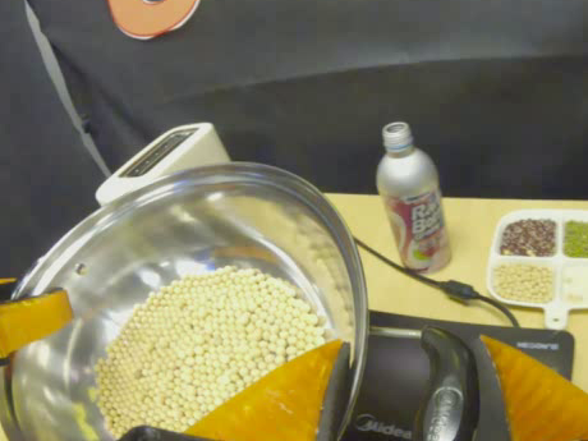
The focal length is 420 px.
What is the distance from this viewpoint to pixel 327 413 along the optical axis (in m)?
0.10

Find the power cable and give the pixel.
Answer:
(425, 276)

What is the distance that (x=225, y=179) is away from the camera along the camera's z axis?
24.7 centimetres

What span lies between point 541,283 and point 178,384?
0.35m

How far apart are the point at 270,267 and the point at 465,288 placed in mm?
244

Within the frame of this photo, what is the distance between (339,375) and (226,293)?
0.473 ft

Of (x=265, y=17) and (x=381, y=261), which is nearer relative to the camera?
(x=381, y=261)

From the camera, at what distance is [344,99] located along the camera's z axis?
0.67m

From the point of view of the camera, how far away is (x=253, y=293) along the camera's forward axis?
9.62 inches

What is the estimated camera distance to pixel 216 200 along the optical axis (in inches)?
10.08

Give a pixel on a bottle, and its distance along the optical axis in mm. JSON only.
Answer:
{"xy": [413, 212], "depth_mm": 402}

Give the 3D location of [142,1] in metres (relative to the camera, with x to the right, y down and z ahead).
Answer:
(-0.360, -0.500, 0.720)

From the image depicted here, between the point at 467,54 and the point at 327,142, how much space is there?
0.32 meters

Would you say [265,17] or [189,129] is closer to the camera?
[265,17]

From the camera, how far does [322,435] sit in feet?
0.28

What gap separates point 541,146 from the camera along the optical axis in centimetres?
53.7

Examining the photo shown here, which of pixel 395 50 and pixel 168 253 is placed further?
pixel 395 50

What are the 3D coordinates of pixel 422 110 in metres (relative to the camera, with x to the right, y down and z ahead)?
(0.199, -0.198, 0.606)

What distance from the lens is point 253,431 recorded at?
0.09 meters
